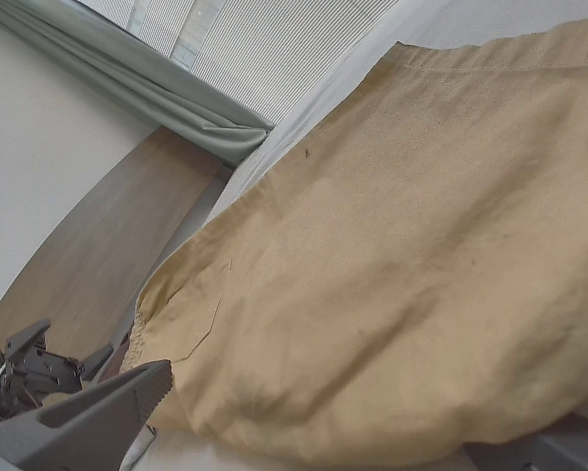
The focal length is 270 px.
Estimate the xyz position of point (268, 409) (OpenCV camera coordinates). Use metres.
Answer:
(-0.010, 0.066, 0.090)

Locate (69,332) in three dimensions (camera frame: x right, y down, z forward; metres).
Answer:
(-0.711, 0.309, 0.659)

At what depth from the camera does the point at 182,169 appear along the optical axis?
3.880 ft

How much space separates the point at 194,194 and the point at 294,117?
0.643 meters

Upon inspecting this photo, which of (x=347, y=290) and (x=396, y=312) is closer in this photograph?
(x=396, y=312)

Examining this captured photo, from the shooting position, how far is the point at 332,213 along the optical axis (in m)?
0.149

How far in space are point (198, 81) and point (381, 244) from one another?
48.86 inches

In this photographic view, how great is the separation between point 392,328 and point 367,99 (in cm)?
20.7

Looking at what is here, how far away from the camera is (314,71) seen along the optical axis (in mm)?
1014

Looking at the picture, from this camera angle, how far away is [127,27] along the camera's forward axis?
100.6 cm

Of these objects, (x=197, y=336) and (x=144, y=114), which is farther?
(x=144, y=114)

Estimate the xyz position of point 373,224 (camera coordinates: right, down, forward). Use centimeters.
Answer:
(3.3, -0.4, 10.7)

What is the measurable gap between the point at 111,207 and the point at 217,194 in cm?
49.8

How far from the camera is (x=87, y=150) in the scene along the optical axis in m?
0.963

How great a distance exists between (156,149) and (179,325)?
1150 mm

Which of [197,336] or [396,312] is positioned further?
[197,336]

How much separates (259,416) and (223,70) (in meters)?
1.365

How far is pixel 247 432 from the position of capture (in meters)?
0.097

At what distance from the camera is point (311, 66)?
1005 mm

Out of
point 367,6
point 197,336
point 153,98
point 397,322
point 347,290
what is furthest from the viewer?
point 153,98

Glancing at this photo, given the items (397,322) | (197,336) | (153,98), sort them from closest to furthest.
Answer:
(397,322)
(197,336)
(153,98)

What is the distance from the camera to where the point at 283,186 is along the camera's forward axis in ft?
0.829

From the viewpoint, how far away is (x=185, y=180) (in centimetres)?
117.2
